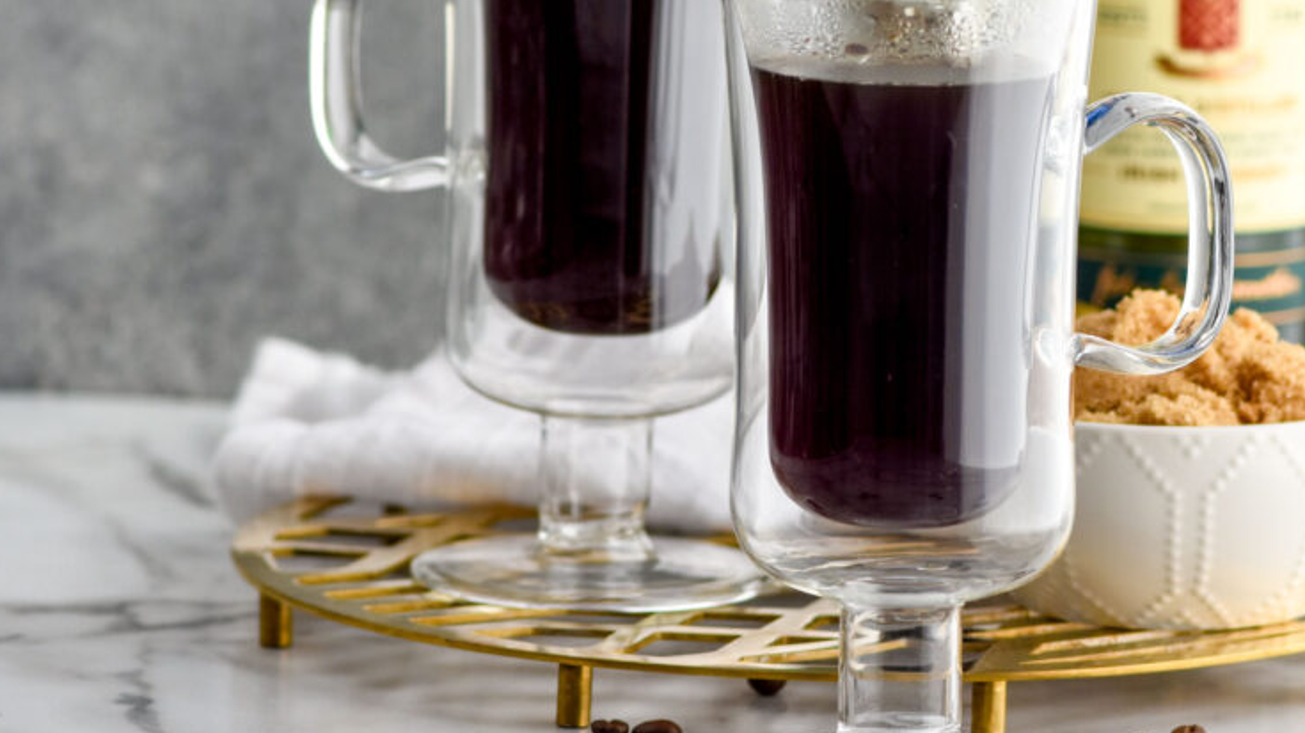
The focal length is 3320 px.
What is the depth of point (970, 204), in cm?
60.7
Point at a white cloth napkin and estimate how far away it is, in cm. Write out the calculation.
Position in the image: (430, 442)
Edges: (229, 425), (728, 467)
Span in pixels = √((728 − 229)² + (467 − 425)²) = 501 px
Physical span ≈ 12.0 cm
Depth = focal length × physical span ÷ span in pixels = 3320 × 12.0 ÷ 501 = 79.5 cm
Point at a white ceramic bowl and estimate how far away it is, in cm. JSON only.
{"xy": [1217, 520], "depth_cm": 67.9}
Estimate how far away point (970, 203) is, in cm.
60.7
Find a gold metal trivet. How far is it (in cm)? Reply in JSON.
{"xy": [767, 625], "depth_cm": 69.7}
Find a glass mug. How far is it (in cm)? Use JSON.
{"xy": [920, 339], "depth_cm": 60.8}
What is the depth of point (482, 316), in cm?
73.3
